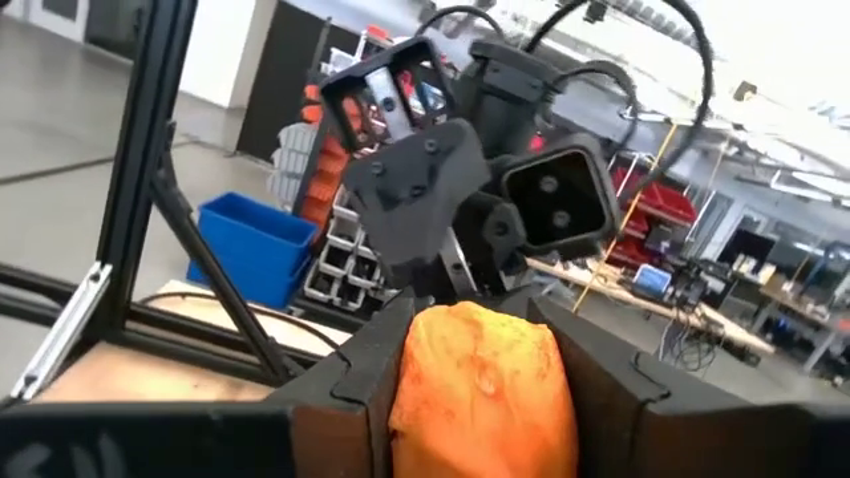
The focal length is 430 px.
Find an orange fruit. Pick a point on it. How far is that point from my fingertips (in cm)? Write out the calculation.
Where the fingertips would meet: pixel (469, 314), depth ≈ 10.9 cm
Orange fruit: pixel (481, 379), depth ≈ 7.5 cm
Ahead = object depth - fingertip depth = 7.5 - 10.9 = -3.4 cm
Right of the fingertips ≈ -0.1 cm
Down from the fingertips ≈ 0.5 cm
Total distance = sqrt(ahead^2 + right^2 + down^2) = sqrt((-3.4)^2 + (-0.1)^2 + 0.5^2) = 3.4 cm
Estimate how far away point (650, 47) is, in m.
4.459
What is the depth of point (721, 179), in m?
4.942
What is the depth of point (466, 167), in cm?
16.8
